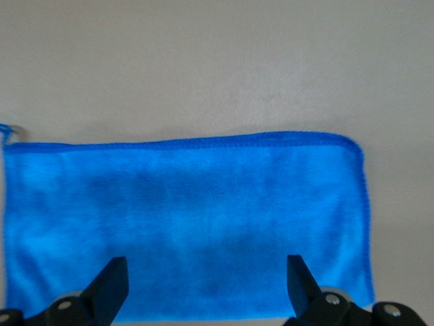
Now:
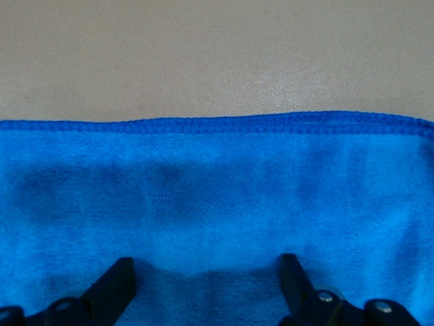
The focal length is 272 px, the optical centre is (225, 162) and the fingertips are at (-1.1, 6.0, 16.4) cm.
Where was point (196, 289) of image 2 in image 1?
[200, 248]
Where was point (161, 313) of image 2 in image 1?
[178, 264]
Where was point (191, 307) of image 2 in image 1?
[197, 259]
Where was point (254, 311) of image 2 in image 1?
[238, 262]
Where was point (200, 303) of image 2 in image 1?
[203, 257]
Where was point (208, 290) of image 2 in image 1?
[208, 248]
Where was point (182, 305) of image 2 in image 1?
[191, 257]
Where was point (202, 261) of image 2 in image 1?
[204, 230]
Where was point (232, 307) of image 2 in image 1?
[224, 259]
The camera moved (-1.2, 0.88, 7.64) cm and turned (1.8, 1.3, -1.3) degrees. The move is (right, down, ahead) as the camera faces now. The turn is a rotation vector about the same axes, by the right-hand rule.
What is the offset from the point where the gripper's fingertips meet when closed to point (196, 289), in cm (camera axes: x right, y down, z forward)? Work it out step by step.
Same point in image 1: (200, 248)
Lens distortion: small
Corrected for the turn = (200, 248) rotated by (-1.8, -1.3, 1.3) degrees = (191, 257)
Parallax in y = 257 - 289 = -32 px
Pixels from centre = 257 - 162 = 95 px
Depth = (focal length · move down - pixels from centre · move ahead) / parallax = (272 · 0.88 - 95 · 7.64) / (-32) = (239.36 - 725.8) / (-32) = -486.44 / (-32) = 15.2 cm
Right of the camera = (x - centre x) · depth / focal length = (196 - 225) · 15.2 / 272 = -1.6 cm
Down from the camera = (y - centre y) · depth / focal length = (289 - 162) · 15.2 / 272 = 7.1 cm
Offset = (right, down, depth) - fingertips = (-1.6, 7.1, 15.2) - (-1.1, 6.0, 16.4) = (-0.5, 1.1, -1.2) cm
Would closing now pinch that exact spot? maybe
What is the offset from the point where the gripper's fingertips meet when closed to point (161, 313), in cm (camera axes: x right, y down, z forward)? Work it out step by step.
Same point in image 1: (178, 264)
Lens distortion: small
Corrected for the turn = (178, 264) rotated by (-1.8, -1.3, 1.3) degrees = (169, 273)
Parallax in y = 273 - 313 = -40 px
Pixels from centre = 273 - 162 = 111 px
Depth = (focal length · move down - pixels from centre · move ahead) / parallax = (272 · 0.88 - 111 · 7.64) / (-40) = (239.36 - 848.04) / (-40) = -608.68 / (-40) = 15.2 cm
Right of the camera ≈ -3.6 cm
Down from the camera ≈ 8.6 cm
Offset = (right, down, depth) - fingertips = (-3.6, 8.6, 15.2) - (-1.1, 6.0, 16.4) = (-2.5, 2.6, -1.2) cm
Would closing now pinch that exact spot? no
